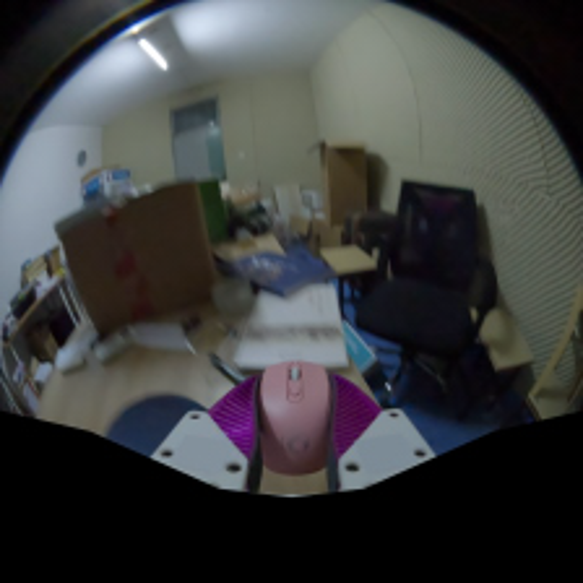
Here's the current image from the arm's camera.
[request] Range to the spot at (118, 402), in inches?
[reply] Roughly 10.9 inches.
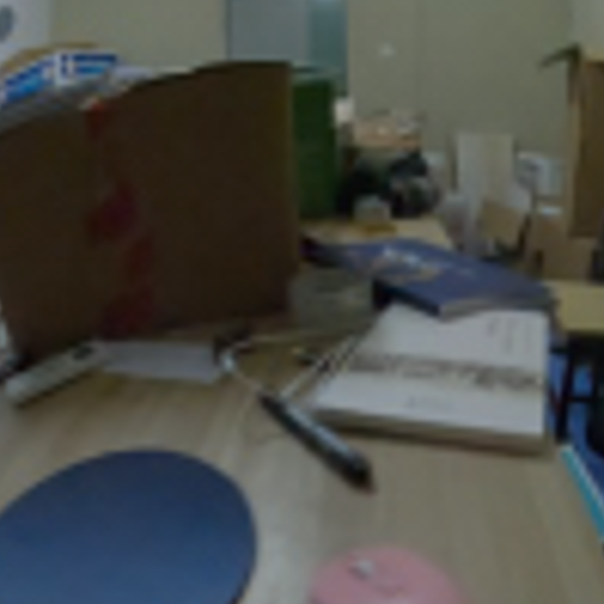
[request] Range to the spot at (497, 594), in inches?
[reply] Roughly 9.2 inches.
